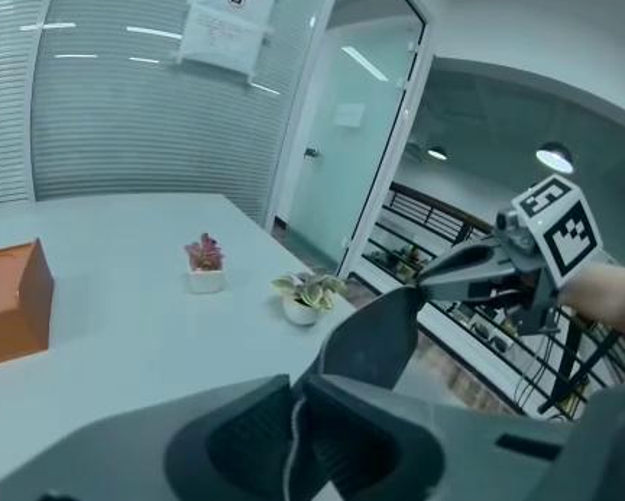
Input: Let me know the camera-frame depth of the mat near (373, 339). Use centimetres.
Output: 17.0 centimetres
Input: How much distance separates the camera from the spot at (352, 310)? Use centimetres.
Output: 38.7 centimetres
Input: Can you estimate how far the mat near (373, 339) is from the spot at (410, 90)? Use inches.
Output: 77.2 inches
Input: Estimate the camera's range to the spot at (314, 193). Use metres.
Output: 2.257 metres
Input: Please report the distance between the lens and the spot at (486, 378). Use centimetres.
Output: 122.7 centimetres
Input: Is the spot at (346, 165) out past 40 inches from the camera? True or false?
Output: True
